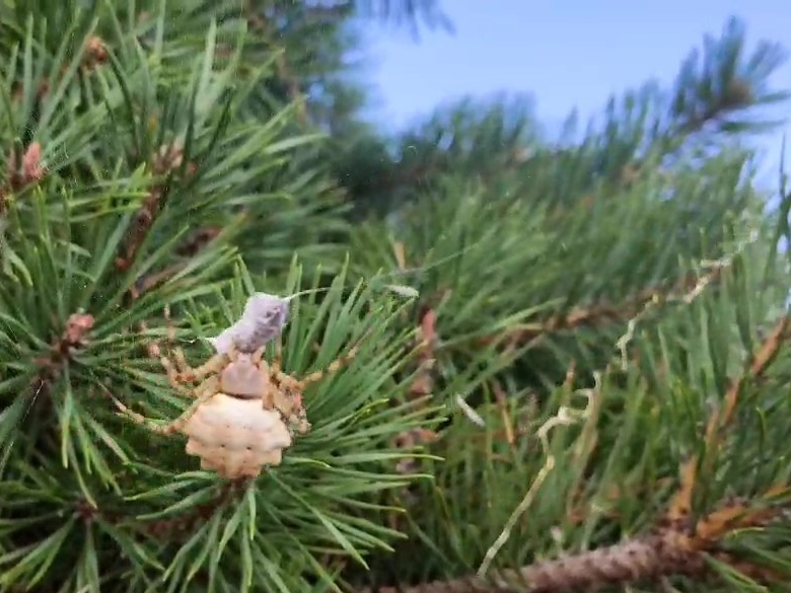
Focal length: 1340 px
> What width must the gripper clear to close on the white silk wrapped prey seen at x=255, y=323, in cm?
0.6 cm
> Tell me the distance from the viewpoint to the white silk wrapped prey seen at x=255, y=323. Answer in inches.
7.2 in
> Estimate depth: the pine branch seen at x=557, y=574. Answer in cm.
22.5 cm
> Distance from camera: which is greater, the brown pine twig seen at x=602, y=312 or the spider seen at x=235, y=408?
the brown pine twig
